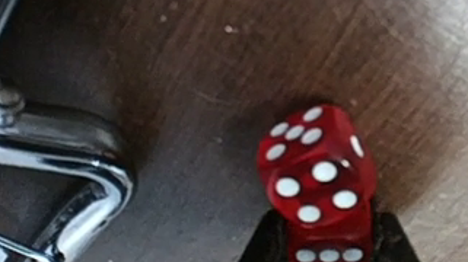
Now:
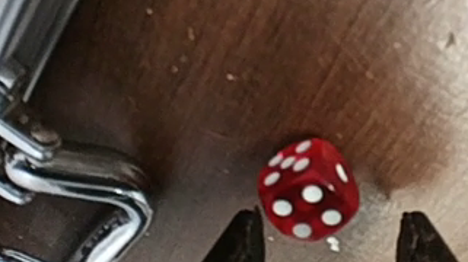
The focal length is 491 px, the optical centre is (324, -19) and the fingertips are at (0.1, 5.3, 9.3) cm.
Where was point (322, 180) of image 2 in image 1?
[335, 155]
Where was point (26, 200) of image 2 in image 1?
out of view
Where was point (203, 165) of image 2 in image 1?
[193, 132]
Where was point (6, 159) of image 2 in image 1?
out of view
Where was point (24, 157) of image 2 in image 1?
out of view
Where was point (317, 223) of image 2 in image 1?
[327, 205]
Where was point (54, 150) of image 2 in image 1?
[16, 114]
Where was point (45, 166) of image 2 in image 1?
[6, 133]
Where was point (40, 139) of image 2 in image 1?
out of view
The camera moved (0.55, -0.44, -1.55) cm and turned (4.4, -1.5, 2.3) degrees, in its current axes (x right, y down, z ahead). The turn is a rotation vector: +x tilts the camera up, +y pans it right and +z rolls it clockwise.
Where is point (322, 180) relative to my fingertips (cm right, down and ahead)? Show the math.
Same point in image 1: (335, 155)
Lens distortion: large, but it has little effect on this depth
With the camera's turn undone = (335, 155) rotated by (-4.4, 1.5, -2.3) degrees = (356, 198)
Parallax in x = 356 - 322 = 34 px
Pixels from centre = 356 - 324 = 32 px
Depth = (focal length · move right - pixels from centre · move ahead) / parallax = (491 · 0.55 - 32 · (-1.55)) / 34 = (270.05 - (-49.6)) / 34 = 319.65 / 34 = 9.4 cm
Right of the camera ≈ 0.0 cm
Down from the camera ≈ 4.0 cm
From the fingertips = (right, down, depth) - fingertips = (0.0, 4.0, 9.4) - (0.1, 5.3, 9.3) = (-0.1, -1.3, 0.1) cm
Between the fingers? maybe
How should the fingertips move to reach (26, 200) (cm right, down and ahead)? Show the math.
Same point in image 1: out of view, so can't triangulate
Depth ≈ 7.7 cm
Right of the camera ≈ -5.8 cm
Down from the camera ≈ 4.3 cm
From the fingertips = (right, down, depth) - fingertips = (-5.8, 4.3, 7.7) - (0.1, 5.3, 9.3) = (-5.9, -1.0, -1.6) cm
Between the fingers? no
